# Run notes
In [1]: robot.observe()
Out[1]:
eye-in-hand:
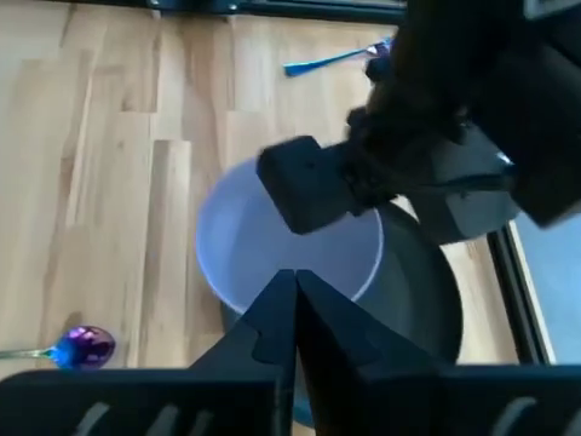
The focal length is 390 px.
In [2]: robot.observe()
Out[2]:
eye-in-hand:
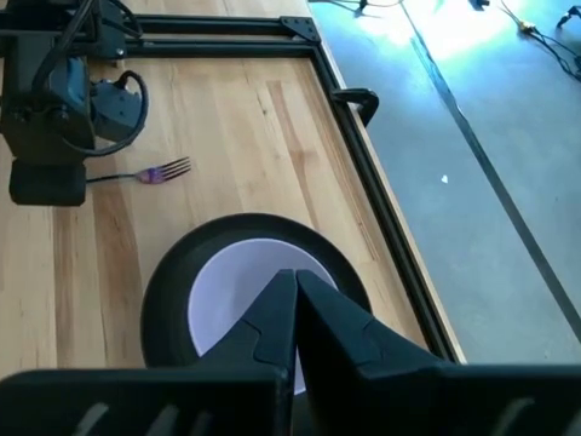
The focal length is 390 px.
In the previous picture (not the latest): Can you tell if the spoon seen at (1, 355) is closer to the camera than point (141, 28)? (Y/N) Y
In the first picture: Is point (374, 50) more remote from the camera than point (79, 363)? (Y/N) Y
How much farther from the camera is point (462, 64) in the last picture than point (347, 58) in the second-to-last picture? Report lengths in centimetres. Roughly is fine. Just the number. 192
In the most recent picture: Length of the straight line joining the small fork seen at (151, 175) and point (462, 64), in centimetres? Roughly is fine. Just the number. 252
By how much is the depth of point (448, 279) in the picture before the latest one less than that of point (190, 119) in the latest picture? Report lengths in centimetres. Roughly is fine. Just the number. 11
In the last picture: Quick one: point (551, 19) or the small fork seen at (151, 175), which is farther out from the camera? point (551, 19)
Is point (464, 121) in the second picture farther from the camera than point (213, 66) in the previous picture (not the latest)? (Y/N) Y
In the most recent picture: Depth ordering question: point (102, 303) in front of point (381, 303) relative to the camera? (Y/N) Y
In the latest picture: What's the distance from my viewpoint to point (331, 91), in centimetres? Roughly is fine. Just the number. 64
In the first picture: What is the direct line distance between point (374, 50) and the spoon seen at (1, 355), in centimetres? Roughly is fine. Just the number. 60
